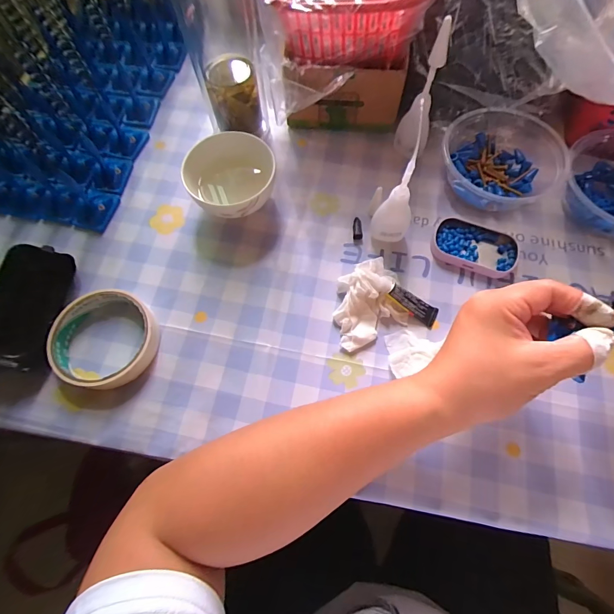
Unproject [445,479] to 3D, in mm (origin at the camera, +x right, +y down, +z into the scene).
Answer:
(109, 136, 271)

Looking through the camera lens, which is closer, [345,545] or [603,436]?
[603,436]

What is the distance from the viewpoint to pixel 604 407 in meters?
0.287

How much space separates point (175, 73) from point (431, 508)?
0.548m

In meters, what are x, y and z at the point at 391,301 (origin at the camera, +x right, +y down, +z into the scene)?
(0.077, -0.005, 0.315)

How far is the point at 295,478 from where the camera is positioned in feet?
0.694

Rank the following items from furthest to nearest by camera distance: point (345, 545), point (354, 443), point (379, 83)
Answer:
point (345, 545), point (379, 83), point (354, 443)

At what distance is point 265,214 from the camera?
1.187ft

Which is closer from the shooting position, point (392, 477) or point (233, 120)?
point (392, 477)

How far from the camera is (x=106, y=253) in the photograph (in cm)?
34.5

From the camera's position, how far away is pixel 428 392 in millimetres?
217

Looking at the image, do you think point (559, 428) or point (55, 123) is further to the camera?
point (55, 123)

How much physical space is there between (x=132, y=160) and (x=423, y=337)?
36.4 centimetres

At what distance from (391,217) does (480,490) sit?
235 millimetres

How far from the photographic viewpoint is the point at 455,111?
353 mm

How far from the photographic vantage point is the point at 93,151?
0.366 meters

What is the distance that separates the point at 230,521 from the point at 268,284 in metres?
0.196

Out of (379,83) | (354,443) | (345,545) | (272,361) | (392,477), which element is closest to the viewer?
(354,443)

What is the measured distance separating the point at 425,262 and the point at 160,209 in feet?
0.921

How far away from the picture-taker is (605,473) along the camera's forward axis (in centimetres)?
27.0

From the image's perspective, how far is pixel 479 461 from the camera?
274 millimetres

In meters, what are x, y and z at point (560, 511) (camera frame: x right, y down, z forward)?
(0.191, 0.154, 0.260)

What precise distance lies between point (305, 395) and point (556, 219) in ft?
1.018
